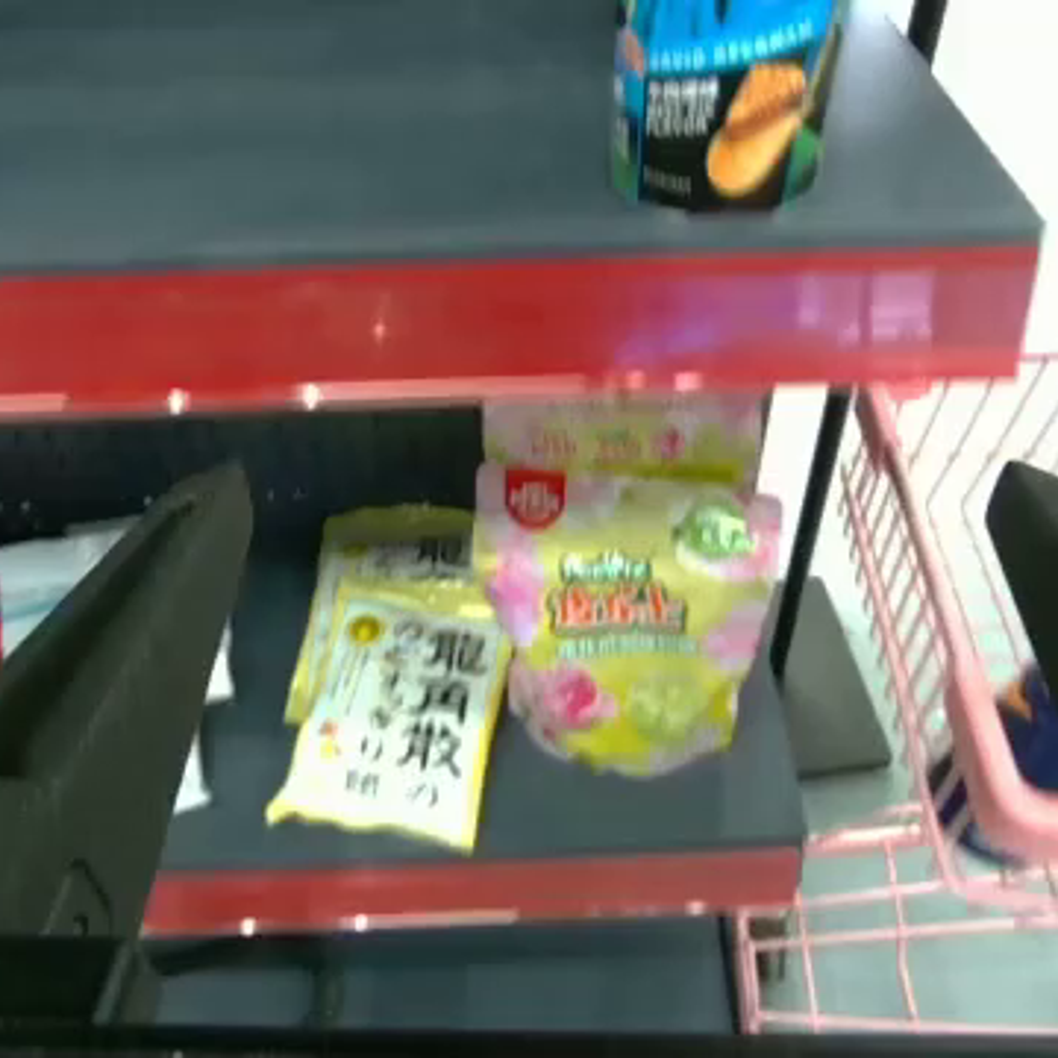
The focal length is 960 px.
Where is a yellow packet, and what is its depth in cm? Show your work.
Position in the image: (392, 706)
Opposite edges: (318, 694), (491, 727)
Apparent span = sqrt((491 - 318)^2 + (727 - 694)^2) = 176 px
Real span ≈ 11.8 cm
Distance from the camera = focal length * real span / apparent span = 960 * 11.8 / 176 = 64.4 cm
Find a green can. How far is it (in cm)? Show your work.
Position in the image: (721, 104)
Opposite edges: (615, 105), (824, 105)
Apparent span = 824 - 615 = 209 px
Real span ≈ 5.9 cm
Distance from the camera = focal length * real span / apparent span = 960 * 5.9 / 209 = 27.1 cm
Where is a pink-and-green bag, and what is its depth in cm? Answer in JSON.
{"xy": [633, 603], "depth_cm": 55.2}
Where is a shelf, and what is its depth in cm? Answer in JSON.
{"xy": [310, 310], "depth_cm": 28.1}
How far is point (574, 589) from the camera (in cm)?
55.4
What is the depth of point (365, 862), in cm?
59.4
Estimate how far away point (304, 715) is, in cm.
65.4
